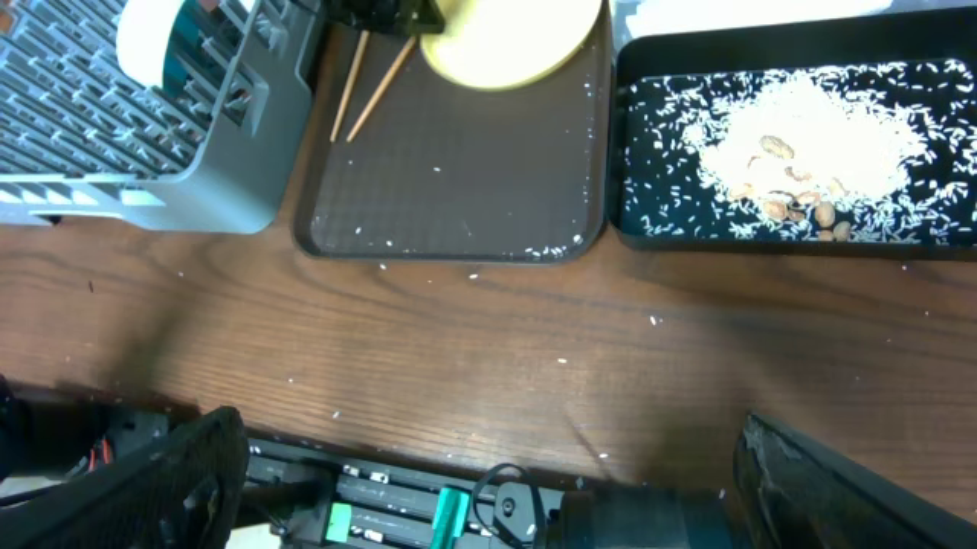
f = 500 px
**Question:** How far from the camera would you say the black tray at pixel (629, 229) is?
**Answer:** 15.6 inches

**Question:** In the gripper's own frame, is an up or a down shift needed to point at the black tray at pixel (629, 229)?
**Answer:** down

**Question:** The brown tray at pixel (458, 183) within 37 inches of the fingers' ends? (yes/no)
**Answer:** yes

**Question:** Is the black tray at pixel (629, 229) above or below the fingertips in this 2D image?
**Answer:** above

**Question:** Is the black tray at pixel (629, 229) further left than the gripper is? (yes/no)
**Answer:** no

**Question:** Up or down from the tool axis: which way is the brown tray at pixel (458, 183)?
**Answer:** down

